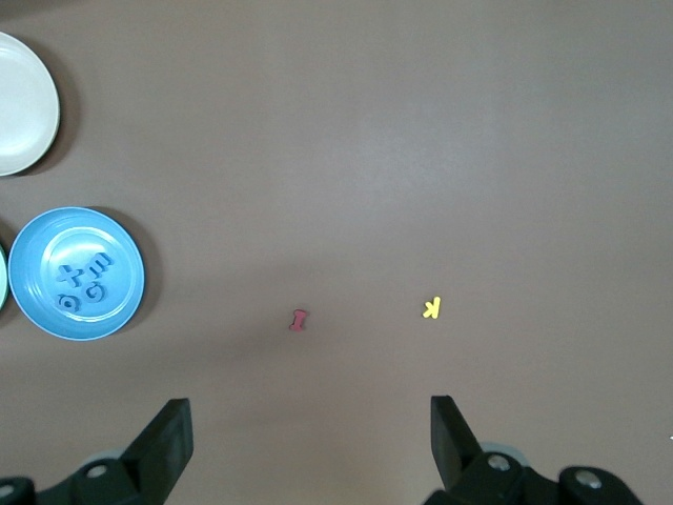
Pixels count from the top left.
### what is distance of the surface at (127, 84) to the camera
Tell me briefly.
Close to 58.3cm.

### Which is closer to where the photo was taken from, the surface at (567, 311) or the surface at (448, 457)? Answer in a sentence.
The surface at (448, 457) is nearer the lens.

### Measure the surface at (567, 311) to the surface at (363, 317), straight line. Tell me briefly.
About 31.4cm.

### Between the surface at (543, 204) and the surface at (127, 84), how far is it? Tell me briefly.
About 63.3cm apart.

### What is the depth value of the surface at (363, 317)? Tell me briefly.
Maybe 62.6cm.

